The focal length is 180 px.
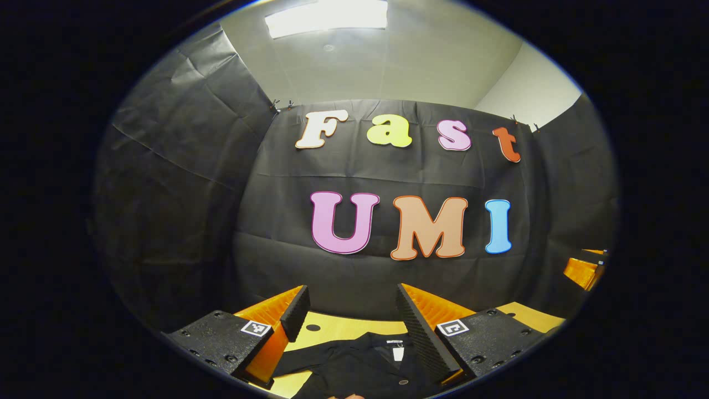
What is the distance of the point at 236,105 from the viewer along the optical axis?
2.023 ft

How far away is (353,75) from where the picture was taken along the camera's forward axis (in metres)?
1.715

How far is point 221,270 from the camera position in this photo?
626 mm

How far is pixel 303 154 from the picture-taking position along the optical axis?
2.908 feet

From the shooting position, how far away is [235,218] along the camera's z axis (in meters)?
0.785

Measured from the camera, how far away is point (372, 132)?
83.7 centimetres

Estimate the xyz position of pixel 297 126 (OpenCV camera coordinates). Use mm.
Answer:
(-360, -546, 985)

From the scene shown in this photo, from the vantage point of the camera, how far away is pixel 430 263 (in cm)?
62.2

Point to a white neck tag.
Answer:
(397, 352)

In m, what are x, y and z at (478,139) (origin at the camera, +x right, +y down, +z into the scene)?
(0.647, -0.364, 0.692)

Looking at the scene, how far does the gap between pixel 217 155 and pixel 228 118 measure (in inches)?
8.78

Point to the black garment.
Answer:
(354,366)

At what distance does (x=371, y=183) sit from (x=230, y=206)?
28.36 inches

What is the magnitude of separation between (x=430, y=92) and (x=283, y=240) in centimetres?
245.9

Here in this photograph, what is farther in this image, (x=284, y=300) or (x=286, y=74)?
(x=286, y=74)

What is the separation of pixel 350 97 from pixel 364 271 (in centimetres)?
254.3

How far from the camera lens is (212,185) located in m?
0.595

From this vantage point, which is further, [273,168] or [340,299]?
[273,168]
